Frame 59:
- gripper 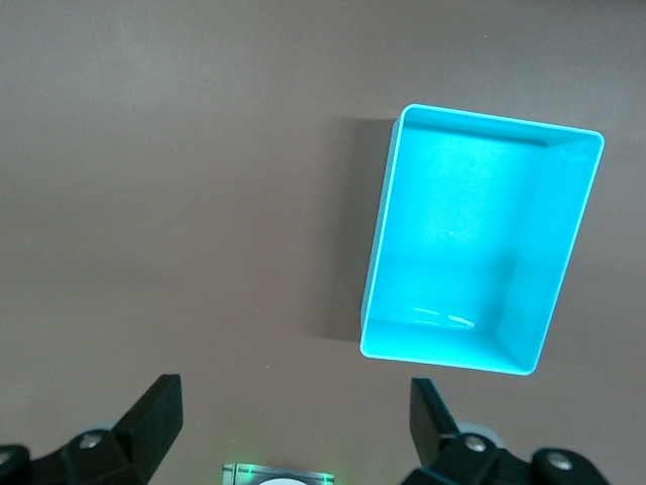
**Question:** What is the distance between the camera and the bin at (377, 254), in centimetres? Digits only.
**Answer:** 49.8

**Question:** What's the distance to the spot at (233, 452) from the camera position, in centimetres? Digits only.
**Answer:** 66.9

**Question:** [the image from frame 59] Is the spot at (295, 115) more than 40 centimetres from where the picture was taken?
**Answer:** Yes

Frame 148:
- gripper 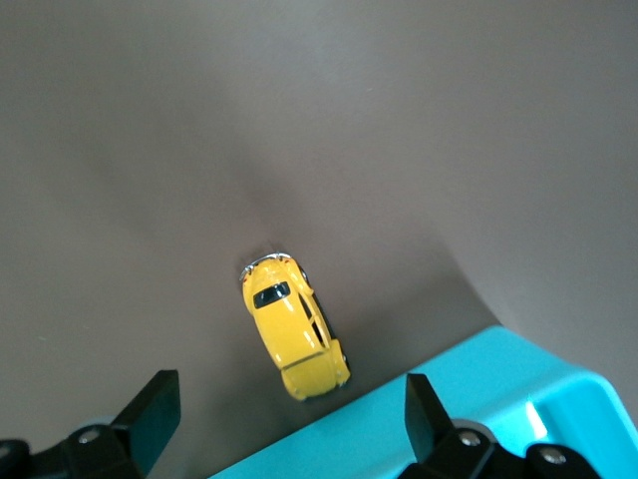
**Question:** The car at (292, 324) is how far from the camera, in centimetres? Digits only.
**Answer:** 26.0

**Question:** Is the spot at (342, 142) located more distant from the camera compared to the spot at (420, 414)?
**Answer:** Yes

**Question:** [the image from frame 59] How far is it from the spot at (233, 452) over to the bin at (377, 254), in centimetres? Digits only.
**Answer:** 44.6

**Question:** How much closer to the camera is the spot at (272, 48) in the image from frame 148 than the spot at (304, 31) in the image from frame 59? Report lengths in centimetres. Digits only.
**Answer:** 24.6

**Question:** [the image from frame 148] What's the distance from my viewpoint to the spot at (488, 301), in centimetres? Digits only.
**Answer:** 28.5

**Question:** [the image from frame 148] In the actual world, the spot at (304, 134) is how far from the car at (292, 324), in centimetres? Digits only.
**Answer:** 13.2

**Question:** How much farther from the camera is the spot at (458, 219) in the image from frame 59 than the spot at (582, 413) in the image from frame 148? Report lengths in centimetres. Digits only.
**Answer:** 34.0

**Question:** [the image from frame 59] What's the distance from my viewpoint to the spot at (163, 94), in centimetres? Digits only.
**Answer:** 52.6

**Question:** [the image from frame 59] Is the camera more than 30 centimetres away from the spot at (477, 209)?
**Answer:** Yes

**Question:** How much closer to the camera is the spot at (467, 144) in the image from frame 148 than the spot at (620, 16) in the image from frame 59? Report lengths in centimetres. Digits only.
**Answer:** 24.0

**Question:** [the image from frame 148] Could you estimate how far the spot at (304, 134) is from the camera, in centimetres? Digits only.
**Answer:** 27.1

